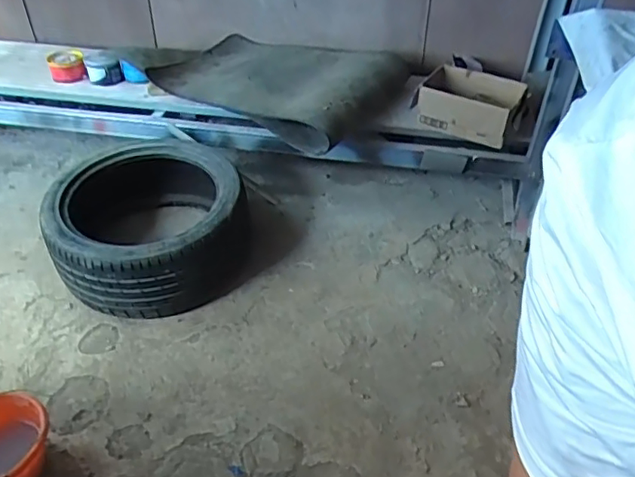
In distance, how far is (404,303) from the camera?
1.781m

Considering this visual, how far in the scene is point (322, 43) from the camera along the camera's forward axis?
207.3 cm

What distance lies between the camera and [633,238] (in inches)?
8.61

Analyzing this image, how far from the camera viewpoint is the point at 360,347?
5.442 ft

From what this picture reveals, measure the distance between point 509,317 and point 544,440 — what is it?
1.443 m

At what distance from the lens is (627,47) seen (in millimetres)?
1173

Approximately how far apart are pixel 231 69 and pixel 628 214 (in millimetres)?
1819

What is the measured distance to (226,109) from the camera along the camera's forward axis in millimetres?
1901

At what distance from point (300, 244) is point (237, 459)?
77.1 cm

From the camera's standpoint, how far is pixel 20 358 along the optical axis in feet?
5.192

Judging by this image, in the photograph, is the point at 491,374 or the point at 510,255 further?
the point at 510,255

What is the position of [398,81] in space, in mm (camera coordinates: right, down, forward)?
(268, -521, 1892)

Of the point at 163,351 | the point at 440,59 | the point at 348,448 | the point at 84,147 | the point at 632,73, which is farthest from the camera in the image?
the point at 84,147

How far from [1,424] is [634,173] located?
143.3 cm

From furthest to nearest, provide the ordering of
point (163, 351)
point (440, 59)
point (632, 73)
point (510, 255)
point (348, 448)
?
point (440, 59)
point (510, 255)
point (163, 351)
point (348, 448)
point (632, 73)

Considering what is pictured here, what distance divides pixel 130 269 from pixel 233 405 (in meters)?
0.462

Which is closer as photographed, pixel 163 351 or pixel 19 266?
pixel 163 351

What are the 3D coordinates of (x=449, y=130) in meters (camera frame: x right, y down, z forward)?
(0.408, -0.333, 1.760)

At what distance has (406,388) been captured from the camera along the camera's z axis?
5.172 ft

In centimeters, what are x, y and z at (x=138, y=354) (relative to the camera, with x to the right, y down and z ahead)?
(-51.0, 33.0, 162.7)

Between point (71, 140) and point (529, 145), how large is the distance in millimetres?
1713

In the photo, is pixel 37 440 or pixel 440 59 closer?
pixel 37 440

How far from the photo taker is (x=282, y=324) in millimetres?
1722
